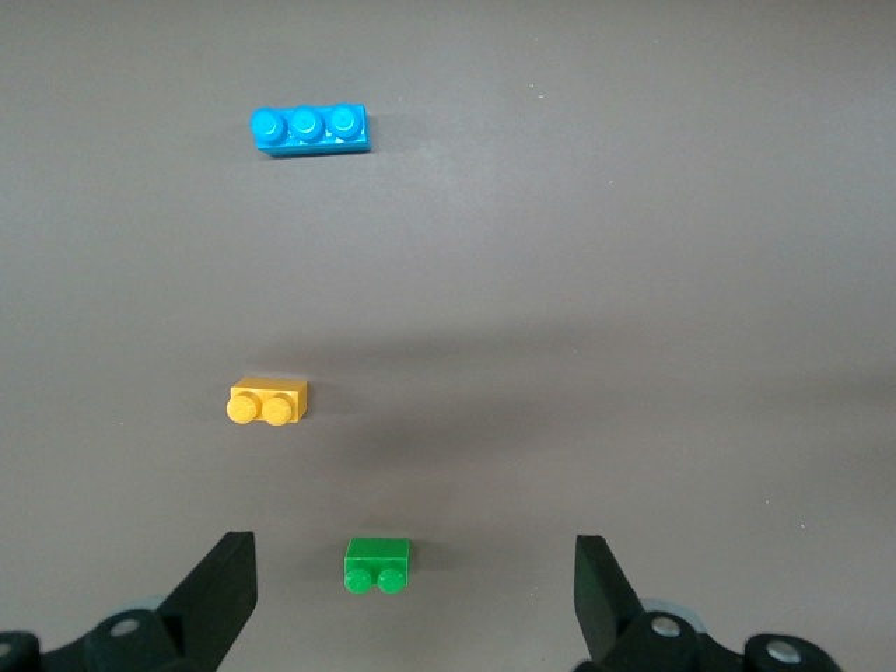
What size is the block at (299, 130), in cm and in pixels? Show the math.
Physical size ≈ 9.6 cm
Edges: (253, 134), (367, 126)
Apparent size = √((367 - 253)² + (134 - 126)²) = 114 px
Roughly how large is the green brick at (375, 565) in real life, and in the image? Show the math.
Physical size ≈ 6.4 cm
Edges: (345, 565), (409, 565)
Apparent size = 409 - 345 = 64 px
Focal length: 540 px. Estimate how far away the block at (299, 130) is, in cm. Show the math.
Distance from the camera = focal length · physical size / apparent size = 540 · 9.6 / 114 = 45.5 cm
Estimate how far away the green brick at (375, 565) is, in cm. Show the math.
Distance from the camera = focal length · physical size / apparent size = 540 · 6.4 / 64 = 54.0 cm
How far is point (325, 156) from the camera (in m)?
0.498
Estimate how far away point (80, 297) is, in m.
0.513
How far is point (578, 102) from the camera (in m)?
0.498
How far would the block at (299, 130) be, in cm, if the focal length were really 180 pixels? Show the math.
Distance from the camera = focal length · physical size / apparent size = 180 · 9.6 / 114 = 15.2 cm
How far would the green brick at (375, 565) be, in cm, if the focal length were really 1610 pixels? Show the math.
Distance from the camera = focal length · physical size / apparent size = 1610 · 6.4 / 64 = 161.0 cm
